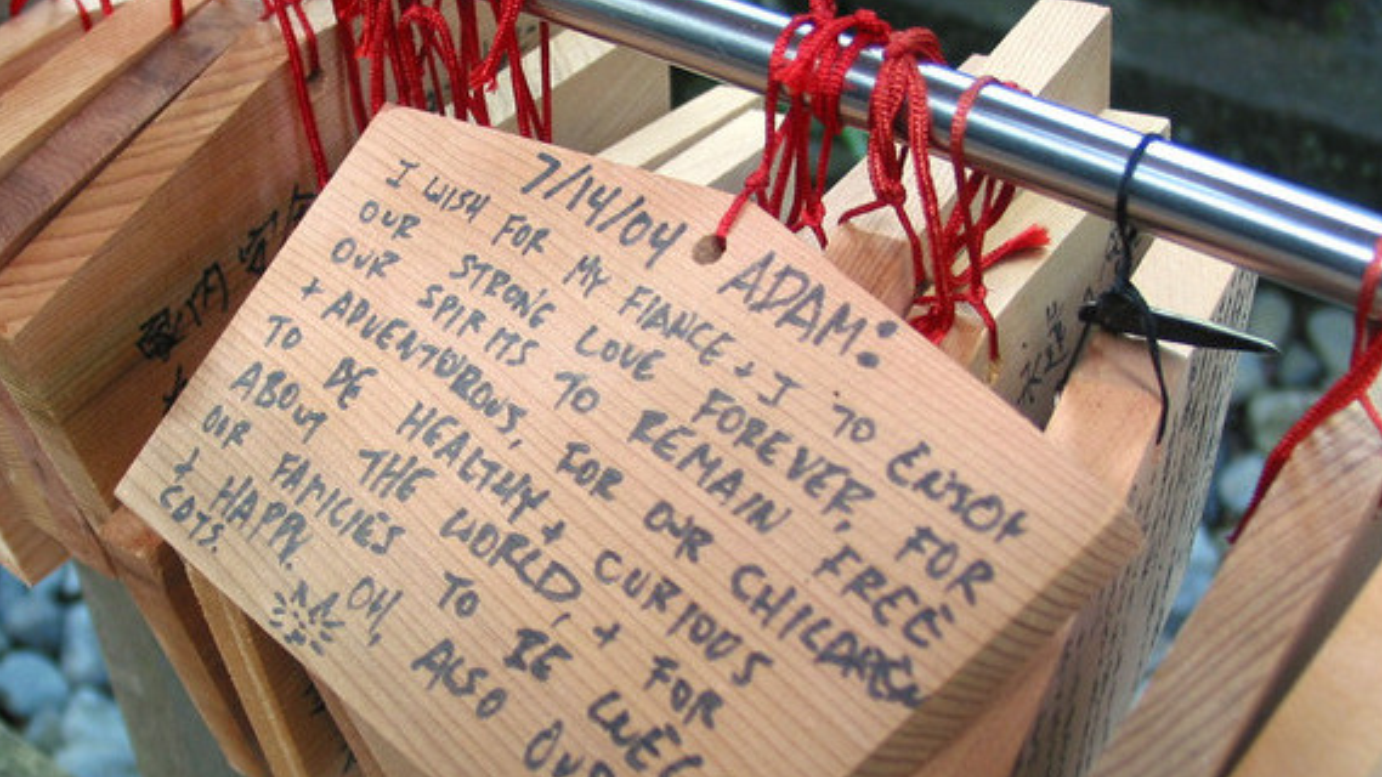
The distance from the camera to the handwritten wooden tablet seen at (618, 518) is 0.387m.
